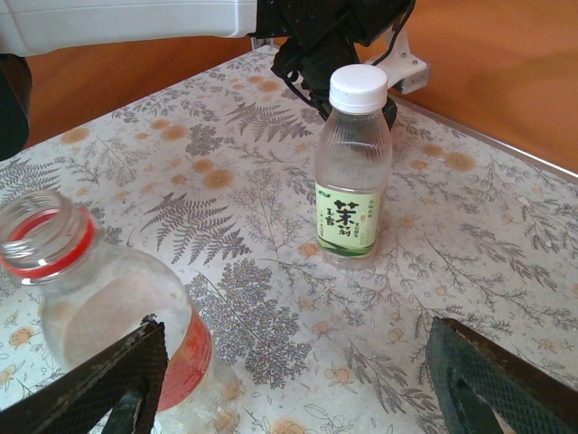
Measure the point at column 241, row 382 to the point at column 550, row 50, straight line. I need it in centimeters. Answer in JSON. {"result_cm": 51.6}
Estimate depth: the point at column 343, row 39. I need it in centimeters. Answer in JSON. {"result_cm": 33.4}
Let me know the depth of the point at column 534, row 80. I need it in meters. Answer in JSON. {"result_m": 0.453}
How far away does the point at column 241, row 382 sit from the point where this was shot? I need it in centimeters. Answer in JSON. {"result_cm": 30.7}
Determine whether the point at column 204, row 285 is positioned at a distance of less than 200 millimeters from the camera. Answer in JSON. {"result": false}
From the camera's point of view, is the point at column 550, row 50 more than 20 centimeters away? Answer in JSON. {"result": true}
